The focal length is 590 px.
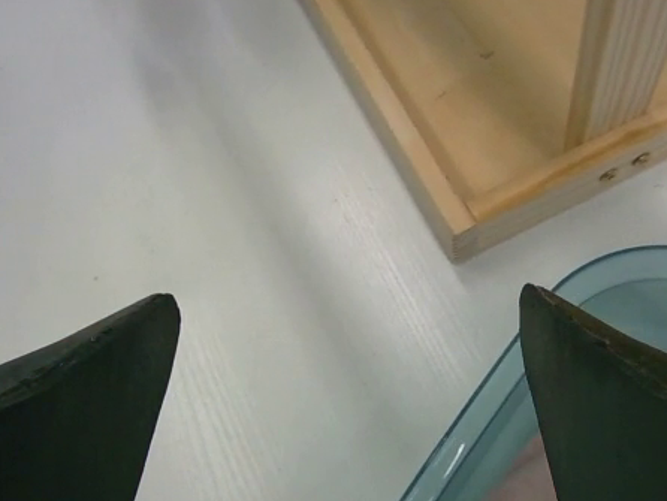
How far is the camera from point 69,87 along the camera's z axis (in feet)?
1.678

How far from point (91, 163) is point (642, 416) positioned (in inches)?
18.37

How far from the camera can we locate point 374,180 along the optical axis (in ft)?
1.371

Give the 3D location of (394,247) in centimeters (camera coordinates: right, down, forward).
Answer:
(4.1, -0.2, 39.6)

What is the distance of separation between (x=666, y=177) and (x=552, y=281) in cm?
10.7

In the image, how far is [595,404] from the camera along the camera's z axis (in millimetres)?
99

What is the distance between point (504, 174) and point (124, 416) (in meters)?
0.328

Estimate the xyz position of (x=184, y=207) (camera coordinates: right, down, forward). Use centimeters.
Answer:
(-10.9, -3.2, 44.2)

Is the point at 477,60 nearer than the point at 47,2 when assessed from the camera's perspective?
Yes

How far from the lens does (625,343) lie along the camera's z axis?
0.102 meters

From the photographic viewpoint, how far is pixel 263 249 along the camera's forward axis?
0.416m

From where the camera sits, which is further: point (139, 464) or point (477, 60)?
point (477, 60)

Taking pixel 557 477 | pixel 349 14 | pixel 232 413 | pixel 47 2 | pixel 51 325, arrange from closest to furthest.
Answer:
pixel 557 477 → pixel 232 413 → pixel 51 325 → pixel 349 14 → pixel 47 2

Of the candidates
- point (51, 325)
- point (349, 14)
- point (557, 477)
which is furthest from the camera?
point (349, 14)

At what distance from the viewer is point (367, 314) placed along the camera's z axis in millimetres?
382

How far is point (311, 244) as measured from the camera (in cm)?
41.0

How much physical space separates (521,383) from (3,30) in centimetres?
55.5

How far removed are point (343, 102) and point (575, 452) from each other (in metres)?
0.373

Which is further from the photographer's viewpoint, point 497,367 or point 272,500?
point 272,500

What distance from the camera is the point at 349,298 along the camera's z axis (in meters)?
0.389

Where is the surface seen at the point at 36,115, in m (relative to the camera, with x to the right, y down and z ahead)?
(-0.250, -0.114, 0.507)

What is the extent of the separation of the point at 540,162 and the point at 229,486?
0.287 m

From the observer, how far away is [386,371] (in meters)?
0.367
